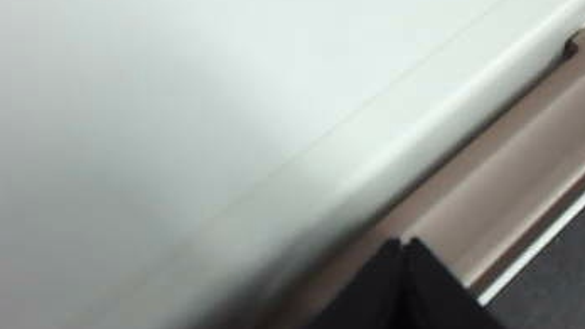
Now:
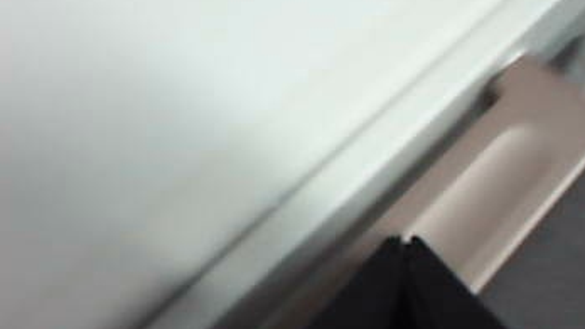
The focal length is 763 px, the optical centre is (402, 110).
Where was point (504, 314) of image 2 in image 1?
[580, 292]
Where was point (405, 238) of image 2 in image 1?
on the gripper
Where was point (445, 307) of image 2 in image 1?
on the gripper
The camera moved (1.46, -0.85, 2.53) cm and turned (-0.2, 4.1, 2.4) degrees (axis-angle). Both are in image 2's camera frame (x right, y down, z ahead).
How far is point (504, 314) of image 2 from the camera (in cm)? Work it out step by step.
Same point in image 1: (580, 292)
Lens distortion: small
Without the rotation = (580, 292) rotated by (0.2, -4.1, -2.4) degrees = (530, 280)
Disparity in y = 280 - 314 = -34 px
Pixels from centre = 280 - 110 = 170 px
Depth = (focal length × move down - pixels from centre × move ahead) / disparity = (763 × (-0.85) - 170 × 2.53) / (-34) = (-648.55 - 430.1) / (-34) = -1078.65 / (-34) = 31.7 cm
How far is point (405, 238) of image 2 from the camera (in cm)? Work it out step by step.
Same point in image 1: it moves with the camera, so can't triangulate
Depth by eye ≈ 12.8 cm
